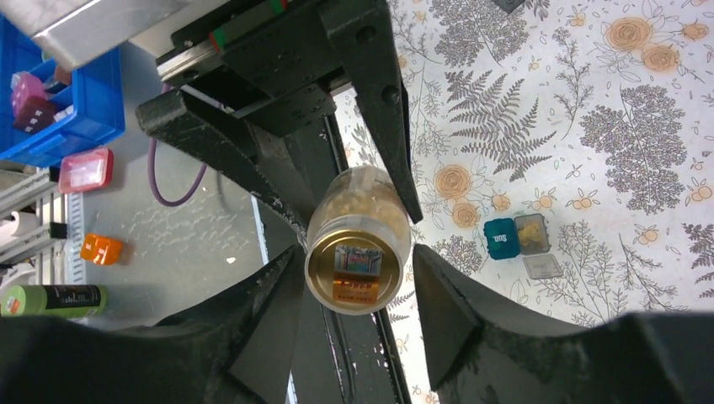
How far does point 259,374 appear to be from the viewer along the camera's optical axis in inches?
3.20

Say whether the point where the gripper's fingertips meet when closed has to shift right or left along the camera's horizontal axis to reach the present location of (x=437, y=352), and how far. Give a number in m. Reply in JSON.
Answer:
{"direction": "right", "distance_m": 0.022}

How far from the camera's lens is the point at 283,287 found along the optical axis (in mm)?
104

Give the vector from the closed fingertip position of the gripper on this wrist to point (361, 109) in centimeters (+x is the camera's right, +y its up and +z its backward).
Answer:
(0.1, 6.0, -0.7)

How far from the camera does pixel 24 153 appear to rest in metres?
0.597

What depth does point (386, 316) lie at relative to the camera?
1.347ft

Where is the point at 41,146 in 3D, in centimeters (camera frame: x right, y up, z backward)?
(-52.0, 9.7, -58.7)

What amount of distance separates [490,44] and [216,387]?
46.7cm

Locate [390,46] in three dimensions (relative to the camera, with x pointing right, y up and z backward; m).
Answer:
(0.011, 0.059, -0.133)

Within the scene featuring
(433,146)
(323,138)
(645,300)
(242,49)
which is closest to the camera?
(242,49)

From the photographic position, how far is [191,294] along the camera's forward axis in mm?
506

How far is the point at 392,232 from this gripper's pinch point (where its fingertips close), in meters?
0.016

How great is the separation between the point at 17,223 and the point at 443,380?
0.858 m

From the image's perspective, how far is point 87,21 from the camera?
8.0 centimetres

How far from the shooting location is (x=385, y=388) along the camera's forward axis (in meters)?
0.393

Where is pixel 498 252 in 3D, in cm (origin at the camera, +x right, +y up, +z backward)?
(13.7, -4.6, -36.1)

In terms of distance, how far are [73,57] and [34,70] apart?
31.15 inches

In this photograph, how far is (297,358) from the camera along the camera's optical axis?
43.3 cm

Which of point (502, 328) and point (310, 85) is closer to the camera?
point (502, 328)

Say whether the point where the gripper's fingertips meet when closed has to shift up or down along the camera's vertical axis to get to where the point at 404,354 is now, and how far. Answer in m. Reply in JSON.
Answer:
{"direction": "down", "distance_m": 0.143}

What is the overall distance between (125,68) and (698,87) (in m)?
0.823

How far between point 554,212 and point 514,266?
0.226 ft

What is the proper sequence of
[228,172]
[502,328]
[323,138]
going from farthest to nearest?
[323,138] > [228,172] > [502,328]

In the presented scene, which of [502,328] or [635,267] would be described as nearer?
[502,328]

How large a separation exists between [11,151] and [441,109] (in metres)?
0.686

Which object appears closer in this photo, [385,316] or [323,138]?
[385,316]

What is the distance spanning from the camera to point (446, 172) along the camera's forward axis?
41.8cm
